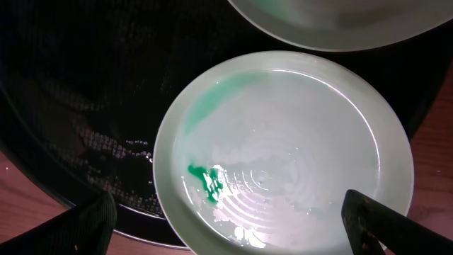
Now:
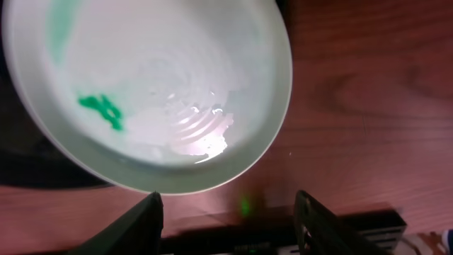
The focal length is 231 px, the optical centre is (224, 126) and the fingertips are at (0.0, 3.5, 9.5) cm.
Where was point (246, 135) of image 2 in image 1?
[333, 244]
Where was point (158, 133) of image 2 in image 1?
[249, 216]
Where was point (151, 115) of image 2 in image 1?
[249, 199]
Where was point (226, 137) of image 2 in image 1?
[313, 239]
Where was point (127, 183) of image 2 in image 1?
[199, 251]
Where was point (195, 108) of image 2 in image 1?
[294, 206]
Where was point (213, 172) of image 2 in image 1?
out of view
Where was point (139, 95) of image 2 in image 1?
[246, 179]
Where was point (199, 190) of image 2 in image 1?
out of view
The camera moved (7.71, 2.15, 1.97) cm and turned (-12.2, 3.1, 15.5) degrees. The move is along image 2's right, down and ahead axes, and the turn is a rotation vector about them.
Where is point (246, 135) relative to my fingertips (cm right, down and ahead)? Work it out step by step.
Match in image 1: (333, 244)
Lens distortion: small
With the camera's turn undone = (333, 244) rotated by (12.2, -3.1, -15.5) degrees = (330, 158)
Disparity in x = 330 - 246 = 84 px
Pixels from centre = 330 - 224 = 106 px
Depth = (focal length * move right - pixels from centre * move ahead) / disparity = (231 * 7.71 - 106 * 1.97) / 84 = (1781.01 - 208.82) / 84 = 1572.19 / 84 = 18.7 cm
Right of the camera = (x - centre x) * depth / focal length = (246 - 224) * 18.7 / 231 = 1.8 cm
Down from the camera = (y - centre y) * depth / focal length = (135 - 126) * 18.7 / 231 = 0.7 cm
From the fingertips = (right, down, depth) - fingertips = (1.8, 0.7, 18.7) - (0.0, 3.5, 9.5) = (1.8, -2.8, 9.2) cm
If I closed now, would that point be between the fingertips? no
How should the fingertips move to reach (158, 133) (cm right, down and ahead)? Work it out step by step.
Match in image 1: (249, 216)
Lens distortion: small
With the camera's turn undone = (249, 216) rotated by (12.2, -3.1, -15.5) degrees = (251, 156)
Disparity in x = 251 - 158 = 93 px
Pixels from centre = 251 - 224 = 27 px
Depth = (focal length * move right - pixels from centre * move ahead) / disparity = (231 * 7.71 - 27 * 1.97) / 93 = (1781.01 - 53.19) / 93 = 1727.82 / 93 = 18.6 cm
Right of the camera = (x - centre x) * depth / focal length = (158 - 224) * 18.6 / 231 = -5.3 cm
Down from the camera = (y - centre y) * depth / focal length = (133 - 126) * 18.6 / 231 = 0.6 cm
From the fingertips = (right, down, depth) - fingertips = (-5.3, 0.6, 18.6) - (0.0, 3.5, 9.5) = (-5.3, -2.9, 9.1) cm
If I closed now, would that point be between the fingertips? no
